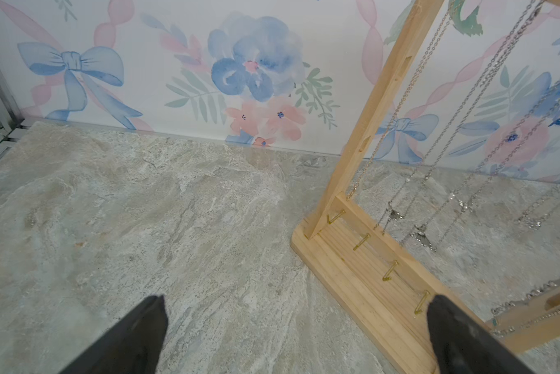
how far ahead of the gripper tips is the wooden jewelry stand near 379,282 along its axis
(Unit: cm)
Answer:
19.7 centimeters
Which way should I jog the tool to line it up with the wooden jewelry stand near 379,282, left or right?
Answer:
Right
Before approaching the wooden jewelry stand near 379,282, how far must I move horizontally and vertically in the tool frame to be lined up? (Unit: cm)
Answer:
11.1 centimeters right and 23.5 centimeters down
